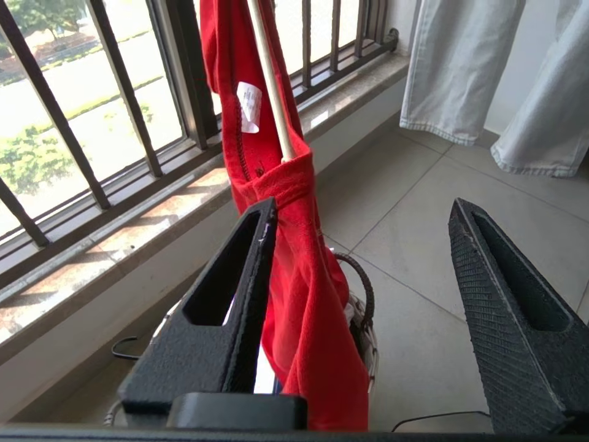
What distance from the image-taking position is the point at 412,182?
1.119 meters

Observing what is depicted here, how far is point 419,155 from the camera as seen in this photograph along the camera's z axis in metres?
1.196

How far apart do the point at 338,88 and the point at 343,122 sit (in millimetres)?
96

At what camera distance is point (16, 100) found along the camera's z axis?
579mm

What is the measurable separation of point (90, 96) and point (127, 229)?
220 millimetres

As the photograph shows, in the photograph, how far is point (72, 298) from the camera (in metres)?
0.648

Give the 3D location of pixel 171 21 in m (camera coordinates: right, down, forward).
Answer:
(-0.184, -0.303, 0.637)

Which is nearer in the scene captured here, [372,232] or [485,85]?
[485,85]

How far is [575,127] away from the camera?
23.63 inches

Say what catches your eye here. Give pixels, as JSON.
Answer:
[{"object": "white neck label", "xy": [249, 108]}]

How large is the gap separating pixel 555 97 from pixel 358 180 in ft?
1.927

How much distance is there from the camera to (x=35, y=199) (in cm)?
66.6

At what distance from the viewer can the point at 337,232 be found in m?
0.999

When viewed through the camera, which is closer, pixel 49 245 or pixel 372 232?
pixel 49 245

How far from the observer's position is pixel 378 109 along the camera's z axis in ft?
3.722

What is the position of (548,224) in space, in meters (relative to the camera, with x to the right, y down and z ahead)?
(0.681, 0.010, 1.022)

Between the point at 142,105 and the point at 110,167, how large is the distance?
4.77 inches
